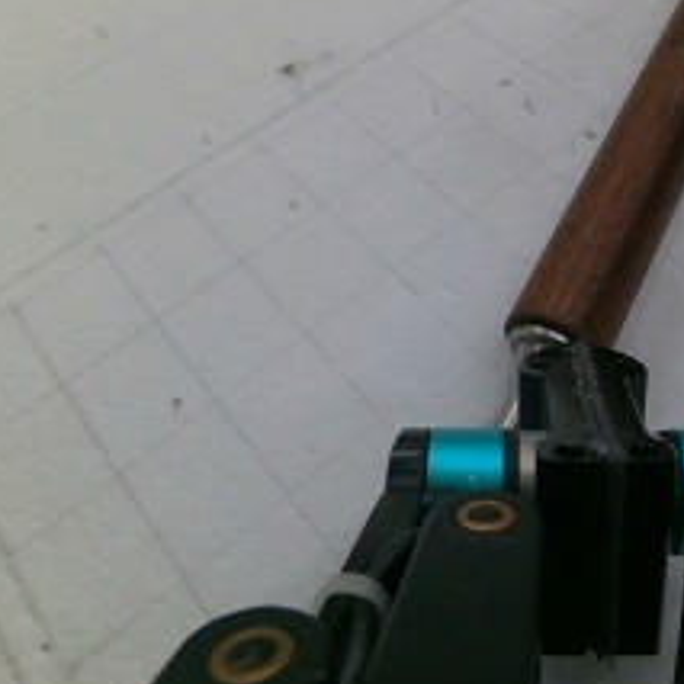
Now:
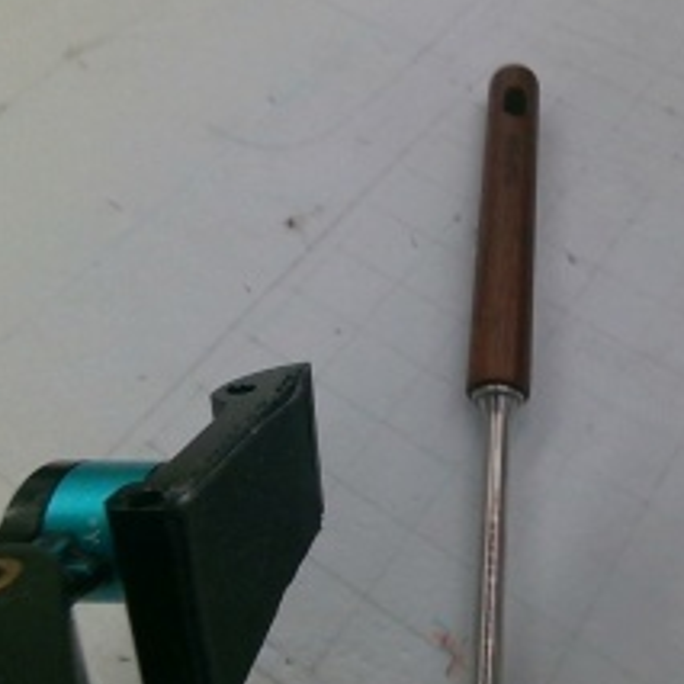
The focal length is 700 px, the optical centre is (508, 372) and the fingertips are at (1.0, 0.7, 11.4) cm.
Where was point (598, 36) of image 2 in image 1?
out of view
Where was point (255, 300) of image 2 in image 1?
[209, 154]
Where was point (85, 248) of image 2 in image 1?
[49, 76]
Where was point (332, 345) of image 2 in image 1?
[280, 220]
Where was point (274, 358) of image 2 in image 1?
[203, 226]
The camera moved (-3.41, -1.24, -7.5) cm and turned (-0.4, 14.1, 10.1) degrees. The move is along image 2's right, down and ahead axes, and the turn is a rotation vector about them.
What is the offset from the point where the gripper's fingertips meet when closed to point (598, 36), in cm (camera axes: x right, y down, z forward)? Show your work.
In image 1: out of view, so can't triangulate
Estimated depth ≈ 27.5 cm
Right of the camera = (x − centre x) × depth ÷ focal length = (598 − 508) × 27.5 ÷ 700 = 3.5 cm
Down from the camera = (y − centre y) × depth ÷ focal length = (36 − 372) × 27.5 ÷ 700 = -13.2 cm
From the fingertips = (right, down, depth) − fingertips = (3.5, -13.2, 27.5) − (1.0, 0.7, 11.4) = (2.5, -13.9, 16.1) cm
Between the fingers? no
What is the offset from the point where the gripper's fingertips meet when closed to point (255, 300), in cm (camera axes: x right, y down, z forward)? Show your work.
In image 1: (209, 154)
Lens distortion: small
Without the rotation = (209, 154) rotated by (0.4, -14.1, -10.1) degrees = (-67, 195)
Shift in x = -67 − 255 = -322 px
Pixels from centre = -67 − 508 = -575 px
Depth = (focal length × move right − pixels from centre × move ahead) ÷ shift = (700 × (-3.41) − (-575) × (-7.5)) ÷ (-322) = (-2387 − 4312.5) ÷ (-322) = -6699.5 ÷ (-322) = 20.8 cm
Right of the camera = (x − centre x) × depth ÷ focal length = (255 − 508) × 20.8 ÷ 700 = -7.5 cm
Down from the camera = (y − centre y) × depth ÷ focal length = (300 − 372) × 20.8 ÷ 700 = -2.1 cm
From the fingertips = (right, down, depth) − fingertips = (-7.5, -2.1, 20.8) − (1.0, 0.7, 11.4) = (-8.5, -2.8, 9.4) cm
Between the fingers? no
